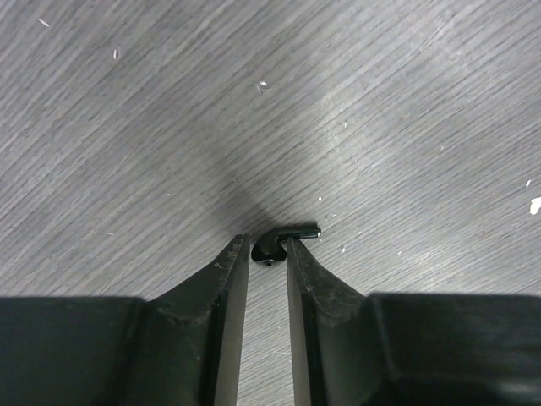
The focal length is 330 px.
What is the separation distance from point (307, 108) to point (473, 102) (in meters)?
0.06

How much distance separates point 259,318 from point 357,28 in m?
0.14

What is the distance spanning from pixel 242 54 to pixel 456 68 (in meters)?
0.08

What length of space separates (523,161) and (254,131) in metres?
0.11

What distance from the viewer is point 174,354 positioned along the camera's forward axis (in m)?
0.05

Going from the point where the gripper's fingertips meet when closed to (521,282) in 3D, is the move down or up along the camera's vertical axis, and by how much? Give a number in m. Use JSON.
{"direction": "down", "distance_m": 0.022}

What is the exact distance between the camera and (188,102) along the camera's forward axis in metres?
0.12

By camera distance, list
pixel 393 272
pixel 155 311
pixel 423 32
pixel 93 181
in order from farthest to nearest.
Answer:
pixel 393 272, pixel 93 181, pixel 423 32, pixel 155 311

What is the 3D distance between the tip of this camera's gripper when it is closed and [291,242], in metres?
0.02

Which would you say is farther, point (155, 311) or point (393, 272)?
point (393, 272)

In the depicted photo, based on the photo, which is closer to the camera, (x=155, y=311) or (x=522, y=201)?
(x=155, y=311)

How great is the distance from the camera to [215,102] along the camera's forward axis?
0.12m

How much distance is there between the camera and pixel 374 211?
14.6cm

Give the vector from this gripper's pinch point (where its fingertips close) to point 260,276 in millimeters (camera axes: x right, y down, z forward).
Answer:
(-3, 18, 13)

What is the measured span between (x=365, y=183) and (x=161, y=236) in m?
0.09

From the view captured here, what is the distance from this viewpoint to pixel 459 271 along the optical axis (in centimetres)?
16.1

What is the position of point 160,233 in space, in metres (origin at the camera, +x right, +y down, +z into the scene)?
(-0.050, 0.013, 0.151)

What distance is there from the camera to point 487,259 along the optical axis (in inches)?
6.22

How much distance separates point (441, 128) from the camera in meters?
0.13

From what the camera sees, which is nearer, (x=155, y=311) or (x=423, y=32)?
(x=155, y=311)

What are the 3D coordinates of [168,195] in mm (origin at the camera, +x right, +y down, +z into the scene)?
(-44, -4, 143)

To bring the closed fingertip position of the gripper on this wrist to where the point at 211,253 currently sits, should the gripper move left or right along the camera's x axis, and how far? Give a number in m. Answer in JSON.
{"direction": "left", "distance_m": 0.025}

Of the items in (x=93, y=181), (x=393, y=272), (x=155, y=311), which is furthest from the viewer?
(x=393, y=272)

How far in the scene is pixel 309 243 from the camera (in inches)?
6.05

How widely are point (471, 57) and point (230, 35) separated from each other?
0.09 m

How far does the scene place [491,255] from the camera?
0.515 ft

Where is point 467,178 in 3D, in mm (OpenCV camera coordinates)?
(84, -11, 139)
